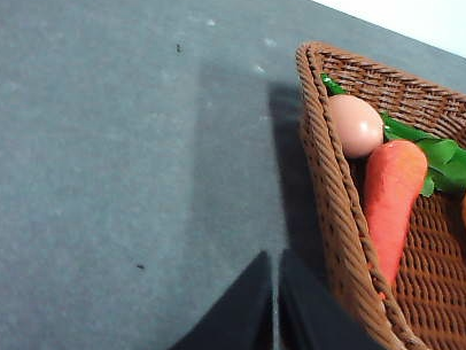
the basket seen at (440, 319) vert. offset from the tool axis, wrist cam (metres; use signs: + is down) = +0.13
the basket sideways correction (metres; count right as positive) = +0.09
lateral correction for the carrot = right
